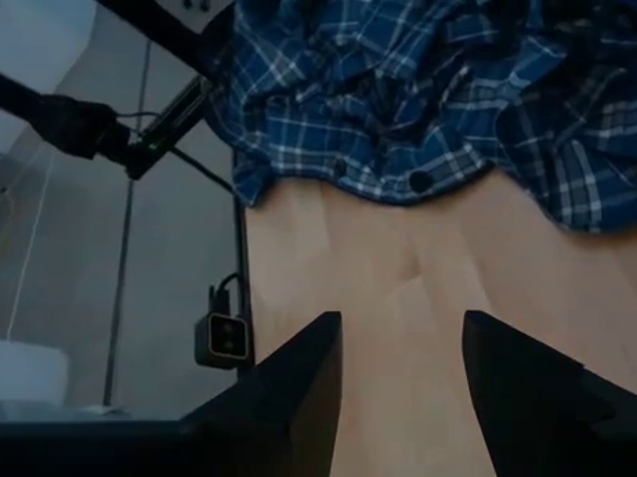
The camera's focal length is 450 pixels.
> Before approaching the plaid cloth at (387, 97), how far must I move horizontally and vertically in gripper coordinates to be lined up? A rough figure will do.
It's 0.01 meters right and 0.04 meters up in the gripper's frame.
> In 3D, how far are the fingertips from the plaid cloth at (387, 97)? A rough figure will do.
My estimate: 0.32 meters.
